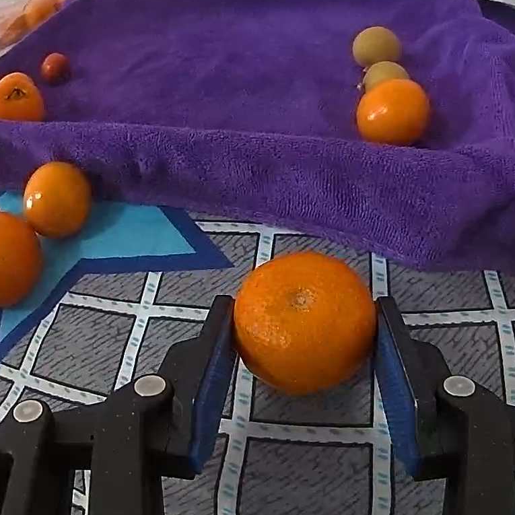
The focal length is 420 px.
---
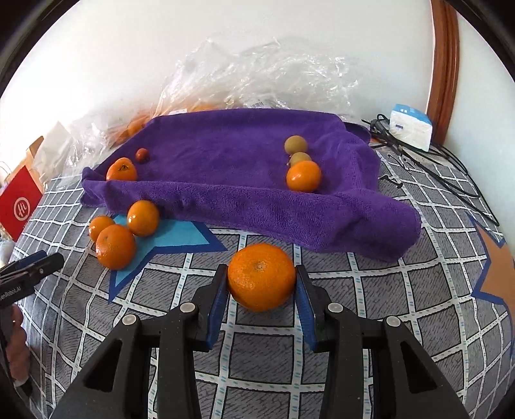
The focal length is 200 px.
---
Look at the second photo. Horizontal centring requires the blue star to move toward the right.
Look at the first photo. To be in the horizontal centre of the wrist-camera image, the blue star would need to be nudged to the right.
